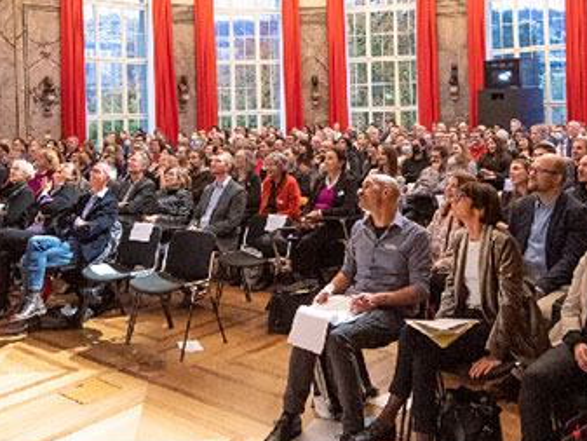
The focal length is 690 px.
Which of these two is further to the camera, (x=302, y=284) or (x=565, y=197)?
(x=302, y=284)

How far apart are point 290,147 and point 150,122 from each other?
19.7ft

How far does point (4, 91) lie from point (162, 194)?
7.69 m

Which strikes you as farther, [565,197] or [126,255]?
[126,255]

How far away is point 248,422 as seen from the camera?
3.94m

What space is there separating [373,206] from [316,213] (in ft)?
8.51

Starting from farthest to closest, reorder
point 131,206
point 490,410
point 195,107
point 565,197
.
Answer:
point 195,107, point 131,206, point 565,197, point 490,410

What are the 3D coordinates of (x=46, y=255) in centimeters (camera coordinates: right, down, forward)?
(-203, 26, 566)

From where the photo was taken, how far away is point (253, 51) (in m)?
17.1

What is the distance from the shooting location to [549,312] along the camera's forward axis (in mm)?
3838

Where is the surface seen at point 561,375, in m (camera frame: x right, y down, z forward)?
(1.07, 0.60, 3.01)

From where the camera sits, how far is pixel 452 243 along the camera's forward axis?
12.0ft

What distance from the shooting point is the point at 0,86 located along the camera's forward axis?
12726mm

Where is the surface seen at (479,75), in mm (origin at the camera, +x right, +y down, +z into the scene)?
(4153, -3330, 15589)

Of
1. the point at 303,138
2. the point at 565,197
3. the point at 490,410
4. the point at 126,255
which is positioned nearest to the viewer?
the point at 490,410

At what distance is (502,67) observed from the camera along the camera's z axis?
14499 mm

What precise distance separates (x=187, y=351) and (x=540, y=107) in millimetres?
11256

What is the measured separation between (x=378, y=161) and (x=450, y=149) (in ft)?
4.76

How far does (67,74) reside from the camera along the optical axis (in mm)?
13608

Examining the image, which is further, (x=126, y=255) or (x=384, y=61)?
(x=384, y=61)

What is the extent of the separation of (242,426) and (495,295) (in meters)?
1.50

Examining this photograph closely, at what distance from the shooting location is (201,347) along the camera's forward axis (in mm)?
5097

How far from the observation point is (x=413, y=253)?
12.1 feet
